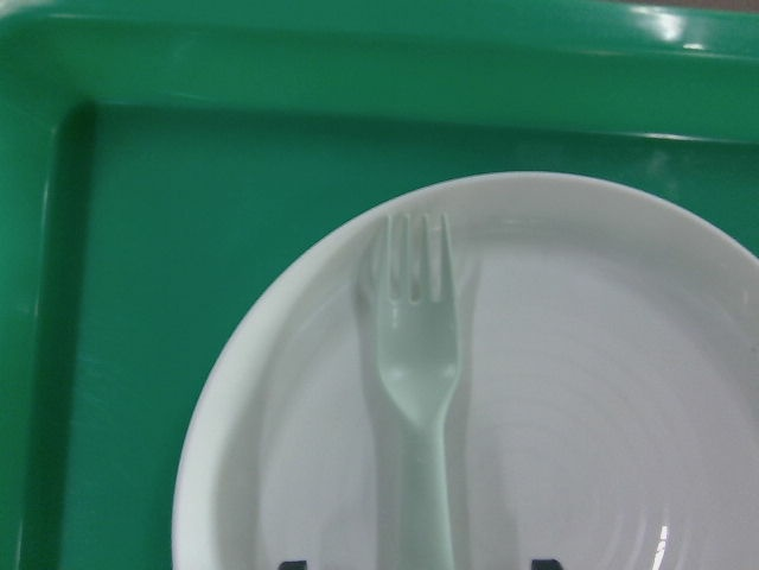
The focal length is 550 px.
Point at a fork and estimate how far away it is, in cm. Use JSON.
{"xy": [418, 327], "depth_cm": 15.8}
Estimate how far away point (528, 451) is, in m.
0.159
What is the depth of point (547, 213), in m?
0.156
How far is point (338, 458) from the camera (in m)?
0.159
